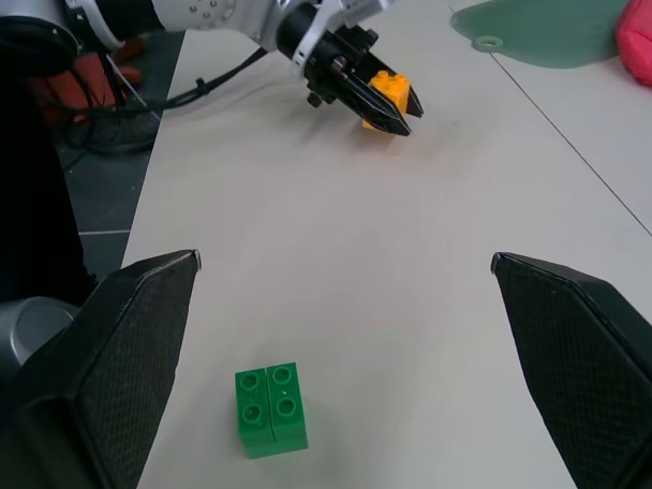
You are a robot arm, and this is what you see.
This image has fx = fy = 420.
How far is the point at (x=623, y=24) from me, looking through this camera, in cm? About 45.4 cm.
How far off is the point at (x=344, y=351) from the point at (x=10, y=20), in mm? About 328 mm.
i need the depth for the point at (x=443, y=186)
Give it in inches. About 13.7 in.
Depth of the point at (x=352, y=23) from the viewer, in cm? About 34.1 cm.
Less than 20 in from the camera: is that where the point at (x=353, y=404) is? Yes.
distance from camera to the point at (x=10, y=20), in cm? About 29.5 cm.
